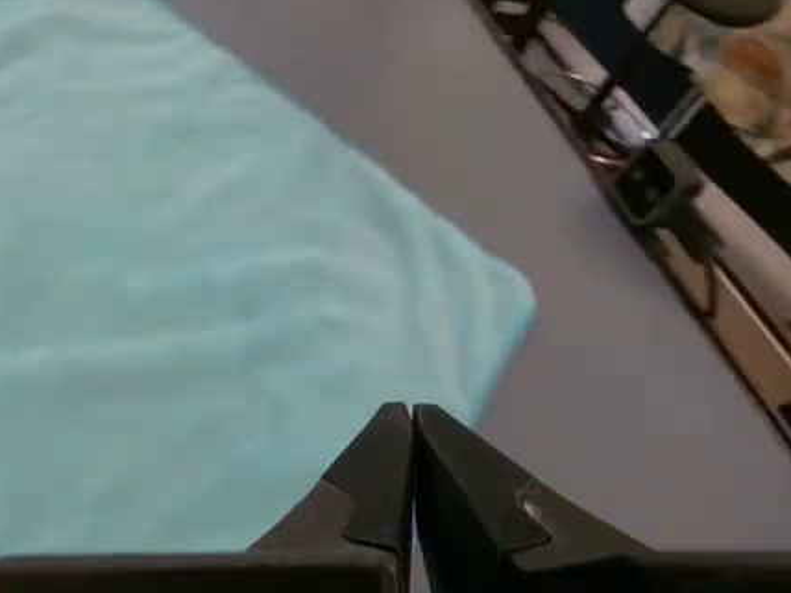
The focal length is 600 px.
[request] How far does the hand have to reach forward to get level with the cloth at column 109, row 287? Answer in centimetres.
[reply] 15.5 cm ahead.
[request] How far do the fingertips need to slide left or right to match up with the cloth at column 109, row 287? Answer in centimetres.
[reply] That's 11.8 cm to the left.
